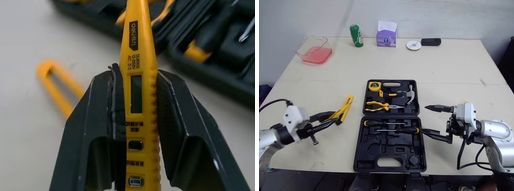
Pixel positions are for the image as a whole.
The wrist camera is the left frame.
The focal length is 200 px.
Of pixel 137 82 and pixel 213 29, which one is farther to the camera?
pixel 213 29

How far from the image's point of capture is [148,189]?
8.4cm

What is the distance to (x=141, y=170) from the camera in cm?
8.5

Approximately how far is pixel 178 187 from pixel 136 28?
7.3cm

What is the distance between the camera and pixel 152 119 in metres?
0.085

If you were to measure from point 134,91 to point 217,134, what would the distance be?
40 millimetres

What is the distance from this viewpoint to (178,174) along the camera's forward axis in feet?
0.219

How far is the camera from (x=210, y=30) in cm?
20.6

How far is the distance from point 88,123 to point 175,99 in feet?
0.098

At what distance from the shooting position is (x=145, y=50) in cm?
9.3

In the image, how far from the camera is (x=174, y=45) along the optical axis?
19.8 centimetres

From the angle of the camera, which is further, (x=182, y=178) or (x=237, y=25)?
(x=237, y=25)

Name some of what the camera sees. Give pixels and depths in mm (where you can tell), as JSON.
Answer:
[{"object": "yellow pen", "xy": [136, 22], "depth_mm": 98}, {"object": "knife", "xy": [61, 87]}]

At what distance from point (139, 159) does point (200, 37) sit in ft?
0.531

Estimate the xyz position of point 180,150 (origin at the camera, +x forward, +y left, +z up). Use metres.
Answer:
(0.062, -0.016, -0.017)

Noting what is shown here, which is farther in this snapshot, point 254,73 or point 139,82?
point 254,73

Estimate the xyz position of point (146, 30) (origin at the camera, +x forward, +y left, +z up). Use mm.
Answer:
(96, -9, 32)

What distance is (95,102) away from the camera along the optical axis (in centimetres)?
6.7
